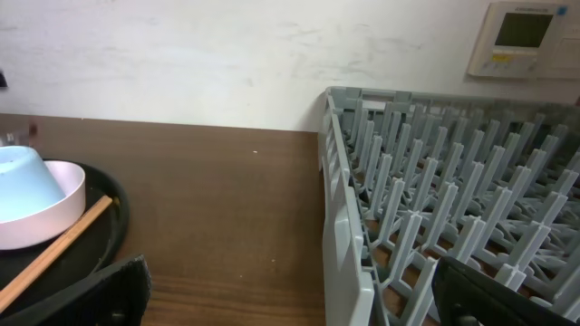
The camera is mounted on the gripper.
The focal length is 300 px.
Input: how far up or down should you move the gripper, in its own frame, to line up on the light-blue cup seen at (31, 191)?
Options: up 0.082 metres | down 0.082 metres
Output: down 0.082 metres
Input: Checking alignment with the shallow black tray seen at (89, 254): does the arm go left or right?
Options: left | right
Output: left
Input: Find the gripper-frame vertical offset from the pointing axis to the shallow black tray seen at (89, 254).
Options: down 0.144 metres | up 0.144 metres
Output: down 0.144 metres
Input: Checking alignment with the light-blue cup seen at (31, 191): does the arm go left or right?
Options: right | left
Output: left
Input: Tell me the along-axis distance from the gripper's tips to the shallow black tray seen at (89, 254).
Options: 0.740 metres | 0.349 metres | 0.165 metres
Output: 0.165 metres
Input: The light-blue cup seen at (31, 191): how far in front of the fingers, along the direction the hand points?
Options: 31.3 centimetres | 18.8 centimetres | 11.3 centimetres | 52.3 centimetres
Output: 18.8 centimetres
